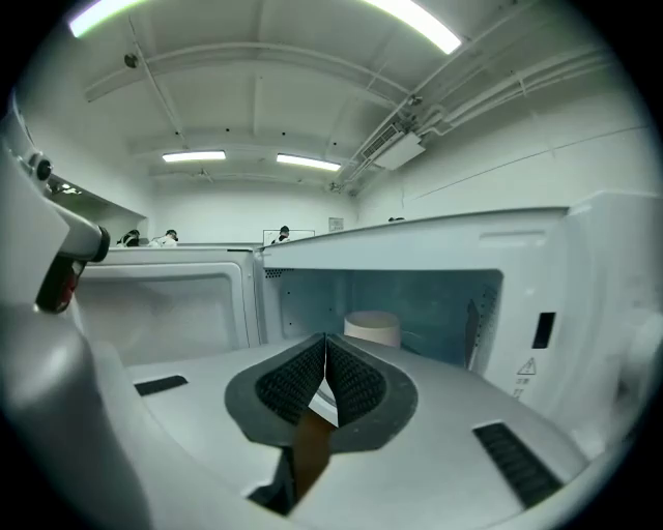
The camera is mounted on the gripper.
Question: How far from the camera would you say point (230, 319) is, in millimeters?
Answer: Somewhere near 214 millimeters.

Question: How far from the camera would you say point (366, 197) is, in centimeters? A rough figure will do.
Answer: Around 404 centimeters.

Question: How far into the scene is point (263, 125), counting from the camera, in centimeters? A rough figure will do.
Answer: Roughly 217 centimeters.

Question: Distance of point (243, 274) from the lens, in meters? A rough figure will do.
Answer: Around 0.22 meters.

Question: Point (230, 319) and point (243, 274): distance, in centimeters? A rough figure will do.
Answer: Around 8 centimeters, point to point.

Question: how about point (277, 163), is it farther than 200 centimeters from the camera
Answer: Yes

